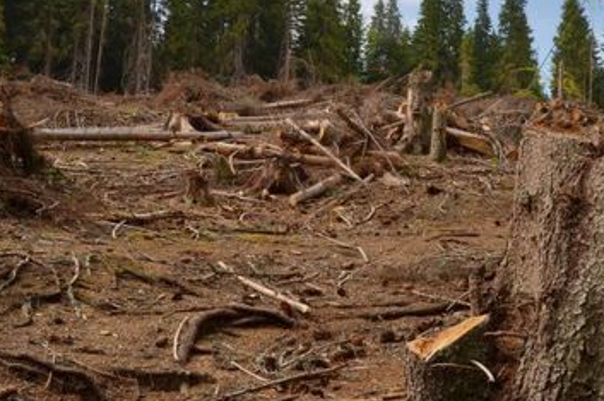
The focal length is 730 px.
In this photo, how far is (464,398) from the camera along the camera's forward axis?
7.26ft

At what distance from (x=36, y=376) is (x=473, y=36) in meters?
66.4

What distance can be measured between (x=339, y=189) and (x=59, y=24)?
39.1 m

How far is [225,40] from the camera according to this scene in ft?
168

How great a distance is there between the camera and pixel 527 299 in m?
2.28

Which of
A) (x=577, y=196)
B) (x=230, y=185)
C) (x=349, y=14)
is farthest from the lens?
(x=349, y=14)

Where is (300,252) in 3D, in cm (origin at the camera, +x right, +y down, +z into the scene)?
(-2, 52, 729)

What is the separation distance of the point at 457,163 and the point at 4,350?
31.7 feet

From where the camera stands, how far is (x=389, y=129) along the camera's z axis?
14.2 meters

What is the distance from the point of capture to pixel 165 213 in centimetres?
834

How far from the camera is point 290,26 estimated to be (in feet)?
180

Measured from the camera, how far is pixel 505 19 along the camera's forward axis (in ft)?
221

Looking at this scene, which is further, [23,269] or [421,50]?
[421,50]

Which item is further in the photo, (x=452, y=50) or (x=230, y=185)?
(x=452, y=50)

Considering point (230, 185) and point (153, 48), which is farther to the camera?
point (153, 48)

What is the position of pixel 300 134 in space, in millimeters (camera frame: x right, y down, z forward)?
(-26, -1101, 12175)

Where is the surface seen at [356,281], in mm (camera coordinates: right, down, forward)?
(468, 690, 6246)

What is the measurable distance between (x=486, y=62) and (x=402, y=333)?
64.5 metres

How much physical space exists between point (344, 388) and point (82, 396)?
1348 mm

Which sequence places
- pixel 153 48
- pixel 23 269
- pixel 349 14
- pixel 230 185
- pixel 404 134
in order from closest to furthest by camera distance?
pixel 23 269 → pixel 230 185 → pixel 404 134 → pixel 153 48 → pixel 349 14

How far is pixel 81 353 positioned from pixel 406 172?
7770 mm

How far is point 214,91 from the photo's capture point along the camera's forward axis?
822 inches

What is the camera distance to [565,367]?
6.72 feet
